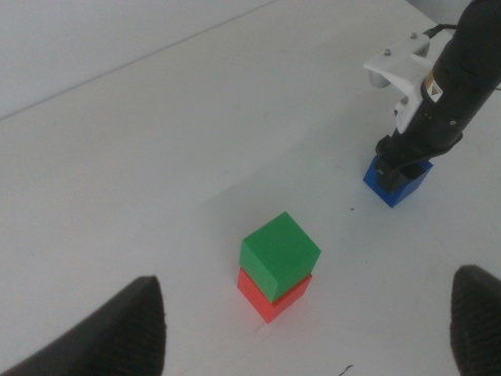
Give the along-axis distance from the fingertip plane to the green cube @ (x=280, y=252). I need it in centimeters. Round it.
Something like 25 centimeters.
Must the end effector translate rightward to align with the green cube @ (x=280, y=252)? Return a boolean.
false
